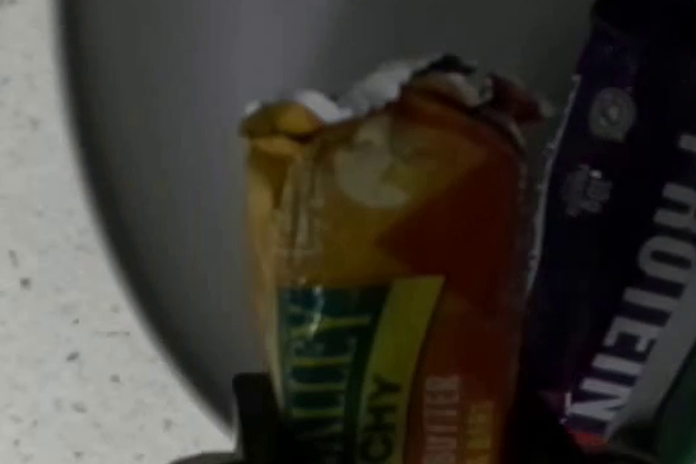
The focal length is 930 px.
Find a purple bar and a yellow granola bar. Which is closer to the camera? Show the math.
Purple bar: at (648, 203), depth ≈ 17.1 cm
Yellow granola bar: at (406, 356), depth ≈ 13.8 cm
Depths: 13.8 < 17.1
Closer: yellow granola bar
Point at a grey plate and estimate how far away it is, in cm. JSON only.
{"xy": [176, 163], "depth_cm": 18.4}
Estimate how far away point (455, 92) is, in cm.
13.0
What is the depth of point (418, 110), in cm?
12.9
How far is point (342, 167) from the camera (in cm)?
13.0
